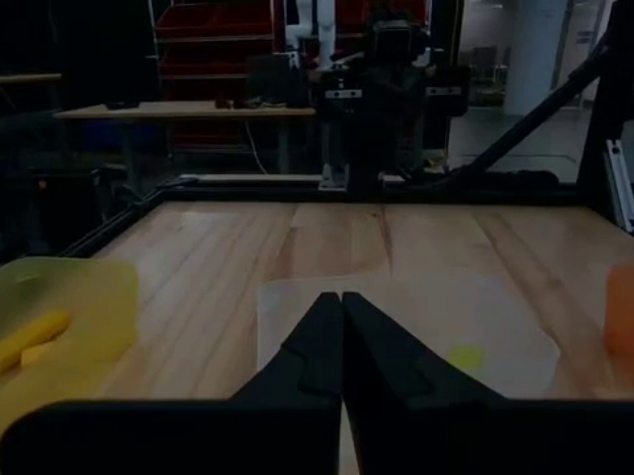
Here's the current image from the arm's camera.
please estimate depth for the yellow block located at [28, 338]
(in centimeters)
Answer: 36.0
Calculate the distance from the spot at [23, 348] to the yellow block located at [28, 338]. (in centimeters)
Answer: 1.0
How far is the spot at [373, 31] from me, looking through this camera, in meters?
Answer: 0.558
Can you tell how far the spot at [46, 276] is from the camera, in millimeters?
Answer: 397
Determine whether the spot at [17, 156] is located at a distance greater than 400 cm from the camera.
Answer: No.
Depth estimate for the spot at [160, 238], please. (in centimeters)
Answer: 60.2
